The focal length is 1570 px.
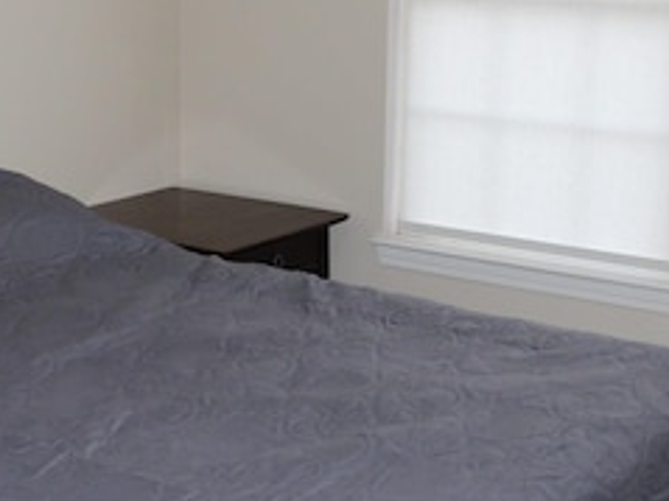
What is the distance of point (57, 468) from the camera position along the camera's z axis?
96.9 inches

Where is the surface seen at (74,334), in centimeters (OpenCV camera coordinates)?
(-52, 17, 312)

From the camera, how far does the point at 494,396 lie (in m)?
2.83

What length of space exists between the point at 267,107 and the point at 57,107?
2.03 feet

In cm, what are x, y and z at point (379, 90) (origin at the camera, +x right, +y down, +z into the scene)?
(12, -43, 427)

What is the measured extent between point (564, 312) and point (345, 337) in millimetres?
1078

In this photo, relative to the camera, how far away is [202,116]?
181 inches

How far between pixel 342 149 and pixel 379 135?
0.13 metres

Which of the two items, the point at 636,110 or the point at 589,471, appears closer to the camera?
the point at 589,471

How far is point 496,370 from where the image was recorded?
9.79 ft

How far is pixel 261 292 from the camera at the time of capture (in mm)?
3448

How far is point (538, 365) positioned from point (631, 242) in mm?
1054

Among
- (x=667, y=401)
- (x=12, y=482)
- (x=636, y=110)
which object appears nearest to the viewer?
(x=12, y=482)

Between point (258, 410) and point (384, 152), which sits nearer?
point (258, 410)

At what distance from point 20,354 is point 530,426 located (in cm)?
99

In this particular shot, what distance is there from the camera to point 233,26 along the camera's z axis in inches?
177

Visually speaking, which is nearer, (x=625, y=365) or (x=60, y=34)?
(x=625, y=365)

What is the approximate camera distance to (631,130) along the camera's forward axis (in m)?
3.93

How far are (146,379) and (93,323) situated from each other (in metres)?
0.34

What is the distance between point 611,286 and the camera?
3989 millimetres

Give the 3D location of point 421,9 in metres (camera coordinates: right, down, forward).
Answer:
(0.23, -0.64, 4.20)

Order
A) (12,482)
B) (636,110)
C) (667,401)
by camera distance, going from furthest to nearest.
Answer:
(636,110) > (667,401) > (12,482)

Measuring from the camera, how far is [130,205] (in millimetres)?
4404
